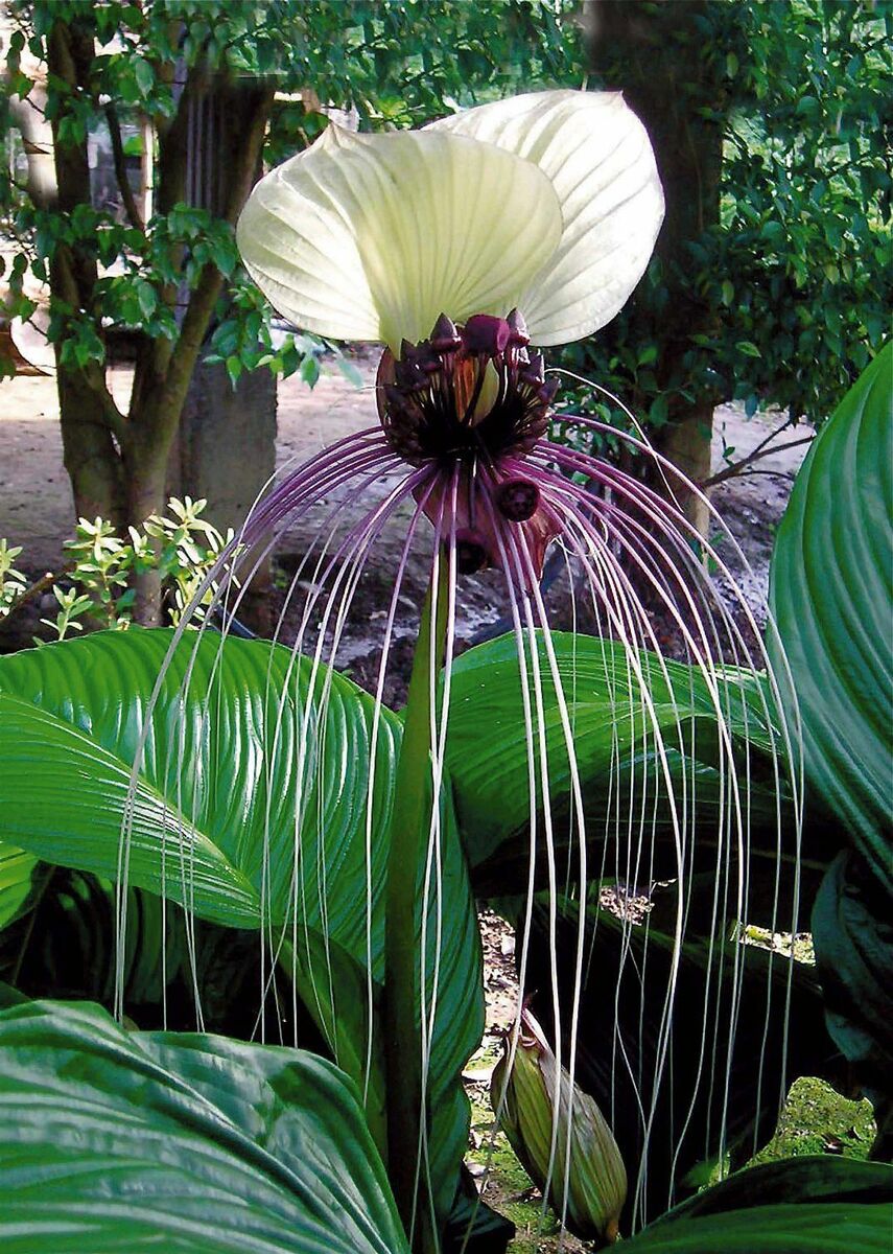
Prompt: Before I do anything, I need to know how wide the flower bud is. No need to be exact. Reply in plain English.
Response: My estimate is 5 centimetres.

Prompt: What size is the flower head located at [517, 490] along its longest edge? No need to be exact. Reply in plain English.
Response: Maybe 45 centimetres.

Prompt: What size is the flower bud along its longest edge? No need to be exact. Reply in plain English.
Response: My estimate is 12 centimetres.

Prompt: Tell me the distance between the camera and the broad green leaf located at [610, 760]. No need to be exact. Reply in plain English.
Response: Somewhere near 106 centimetres.

